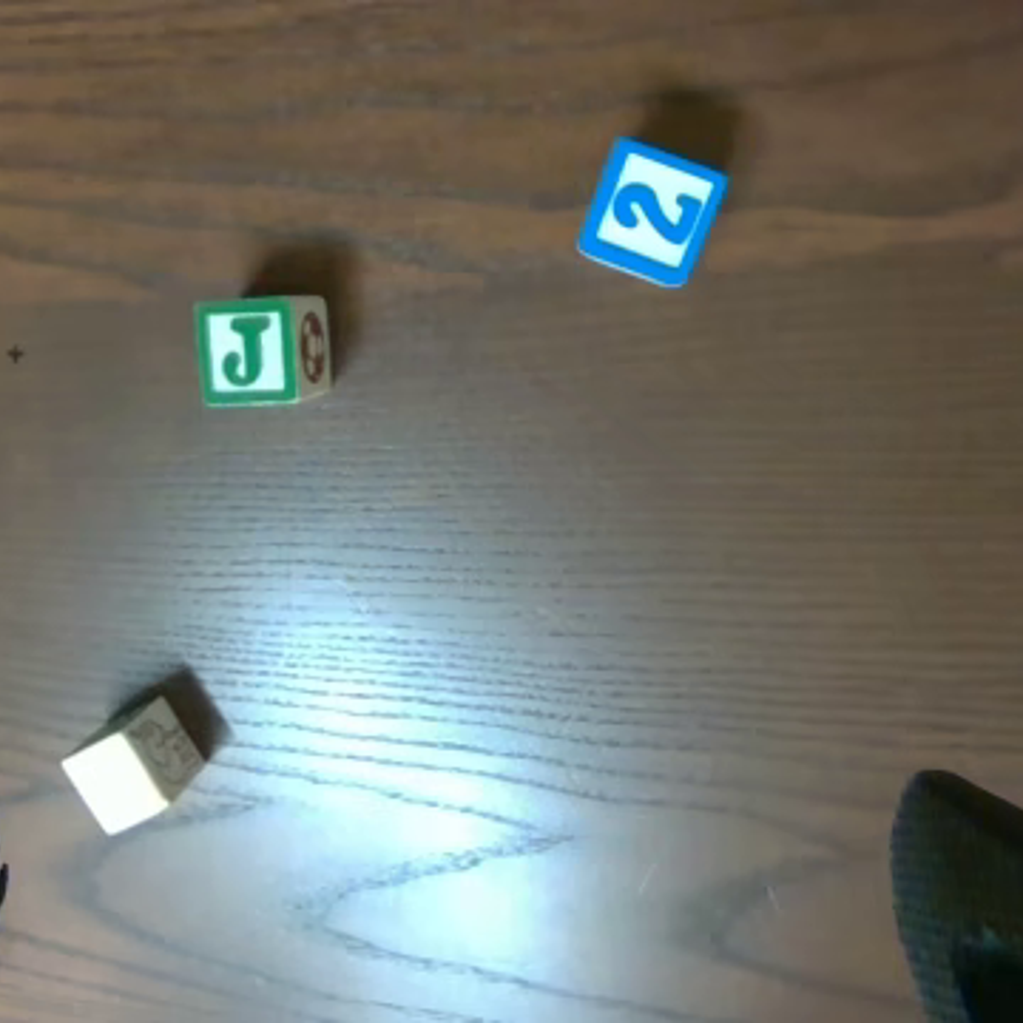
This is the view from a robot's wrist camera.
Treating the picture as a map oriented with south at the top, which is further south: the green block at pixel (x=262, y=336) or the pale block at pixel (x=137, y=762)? the green block
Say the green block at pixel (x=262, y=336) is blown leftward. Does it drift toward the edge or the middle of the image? the edge
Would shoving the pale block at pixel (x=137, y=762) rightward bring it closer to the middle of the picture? yes
